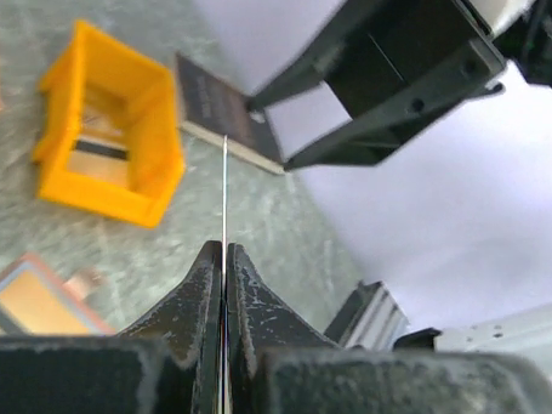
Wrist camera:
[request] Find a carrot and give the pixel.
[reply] There isn't a carrot in this view.
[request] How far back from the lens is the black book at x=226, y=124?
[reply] ~690 mm
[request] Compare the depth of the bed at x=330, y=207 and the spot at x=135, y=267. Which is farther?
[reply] I don't see the bed anywhere in the frame.
